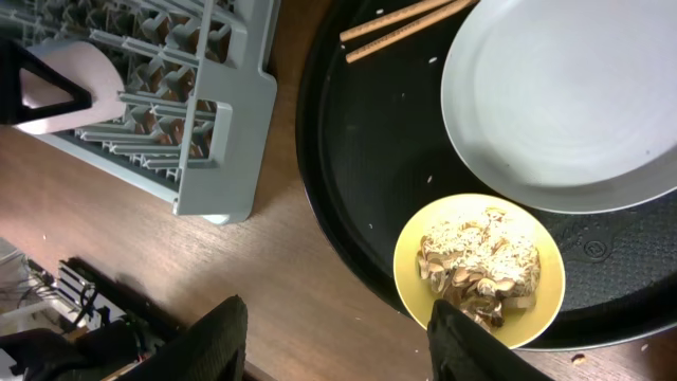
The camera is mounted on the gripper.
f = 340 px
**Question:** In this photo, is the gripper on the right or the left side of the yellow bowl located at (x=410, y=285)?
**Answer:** Left

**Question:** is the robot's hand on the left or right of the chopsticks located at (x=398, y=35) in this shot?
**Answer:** Left

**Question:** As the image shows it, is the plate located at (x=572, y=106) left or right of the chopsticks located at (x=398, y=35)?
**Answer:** Right

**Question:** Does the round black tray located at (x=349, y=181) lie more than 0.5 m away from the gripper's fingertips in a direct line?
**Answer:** Nope

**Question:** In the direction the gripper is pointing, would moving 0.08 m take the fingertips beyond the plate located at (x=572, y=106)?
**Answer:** Nope

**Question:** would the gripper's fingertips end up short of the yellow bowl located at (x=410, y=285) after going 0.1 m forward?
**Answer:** Yep

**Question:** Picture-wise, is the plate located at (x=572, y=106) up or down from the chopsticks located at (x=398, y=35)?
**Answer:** Down

